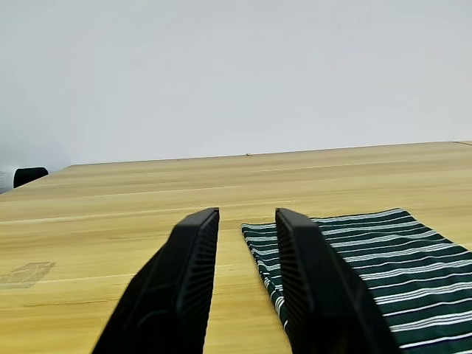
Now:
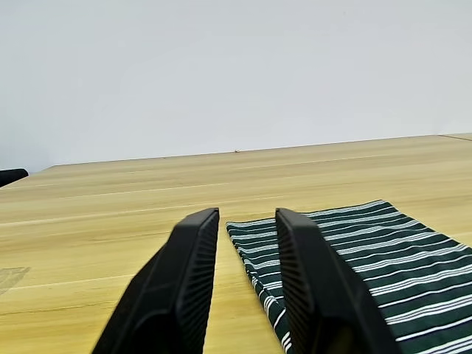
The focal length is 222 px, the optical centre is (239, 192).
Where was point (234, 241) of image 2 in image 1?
[248, 243]
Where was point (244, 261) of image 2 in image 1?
[257, 262]
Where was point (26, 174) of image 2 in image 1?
[46, 172]
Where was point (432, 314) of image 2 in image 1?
[442, 324]
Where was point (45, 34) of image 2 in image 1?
[68, 38]
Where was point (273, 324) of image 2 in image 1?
[283, 325]
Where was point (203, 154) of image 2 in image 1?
[215, 156]
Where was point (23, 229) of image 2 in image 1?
[47, 226]
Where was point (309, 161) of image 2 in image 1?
[321, 166]
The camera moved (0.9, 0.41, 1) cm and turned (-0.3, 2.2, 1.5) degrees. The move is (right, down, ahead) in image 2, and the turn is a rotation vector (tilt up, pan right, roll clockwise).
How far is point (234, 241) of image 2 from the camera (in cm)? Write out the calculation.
Match in image 1: (248, 243)
Lens distortion: small
With the camera's turn undone = (248, 243) rotated by (0.3, -2.2, -1.5) degrees = (241, 242)
Shift in x = 241 - 234 = 7 px, too small to triangulate
Estimated depth ≈ 32.2 cm
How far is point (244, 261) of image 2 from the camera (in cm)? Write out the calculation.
Match in image 1: (257, 262)
Lens distortion: small
With the camera's turn undone = (257, 262) rotated by (0.3, -2.2, -1.5) degrees = (250, 260)
Shift in x = 250 - 244 = 6 px, too small to triangulate
Estimated depth ≈ 28.2 cm
